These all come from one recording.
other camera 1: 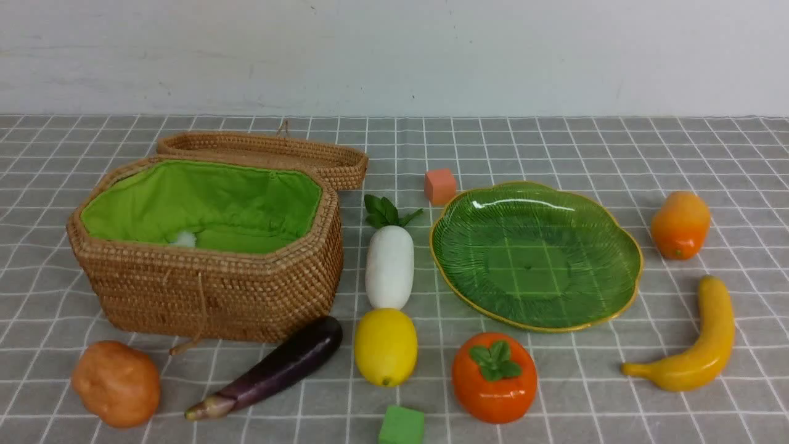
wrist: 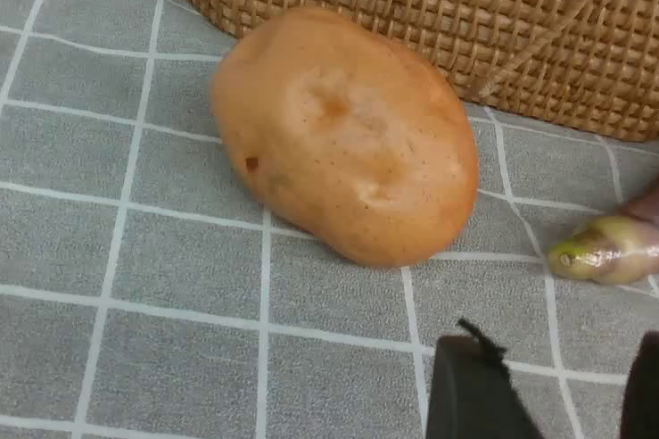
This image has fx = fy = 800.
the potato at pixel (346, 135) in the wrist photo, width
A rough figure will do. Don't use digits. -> nine centimetres
